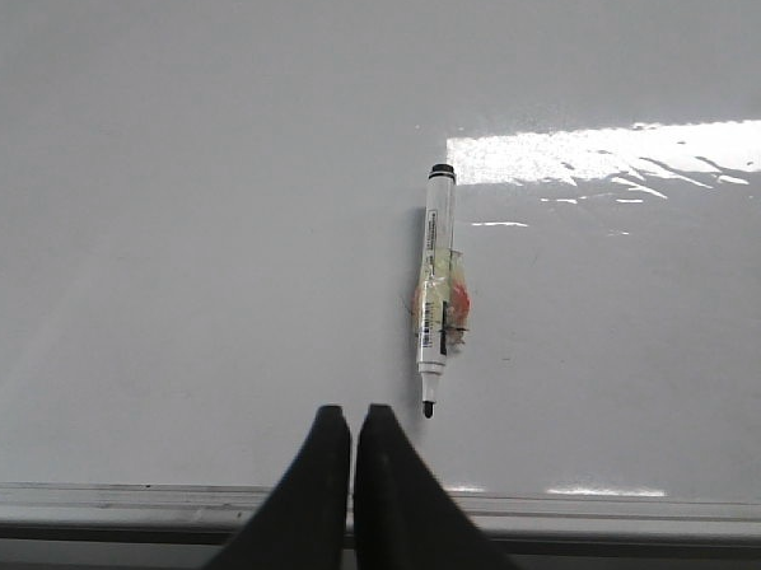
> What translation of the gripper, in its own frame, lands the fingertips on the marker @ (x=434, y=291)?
4.4 cm to the right, 5.1 cm down, 20.0 cm forward
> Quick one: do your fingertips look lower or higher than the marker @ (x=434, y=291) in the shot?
lower
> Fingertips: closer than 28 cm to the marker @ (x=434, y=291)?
yep
